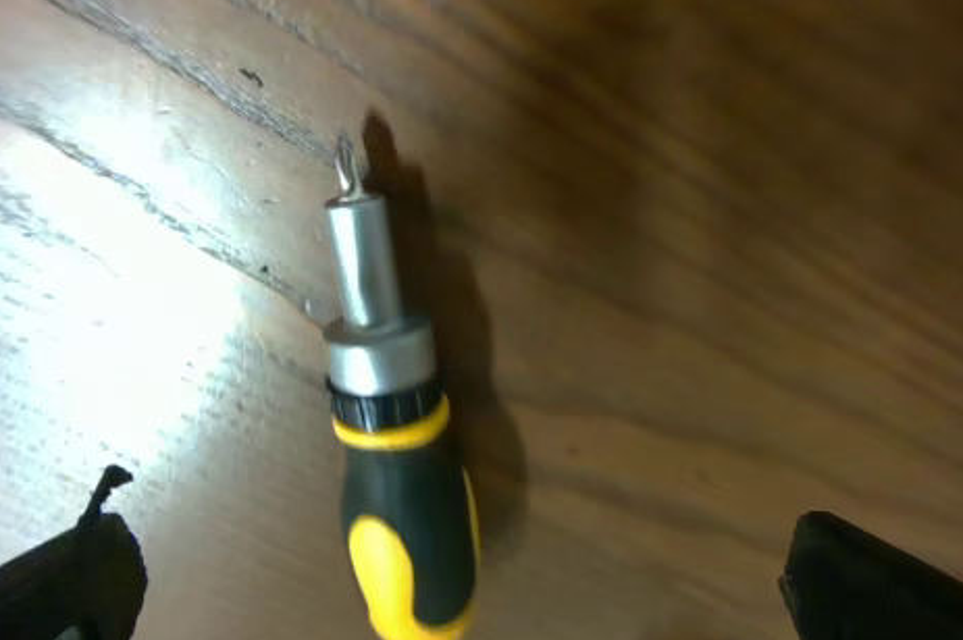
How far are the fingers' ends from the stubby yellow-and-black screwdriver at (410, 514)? I estimate 1.8 inches.
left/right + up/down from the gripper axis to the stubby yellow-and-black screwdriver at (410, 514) The gripper should go 0.4 inches left and 0.9 inches down.
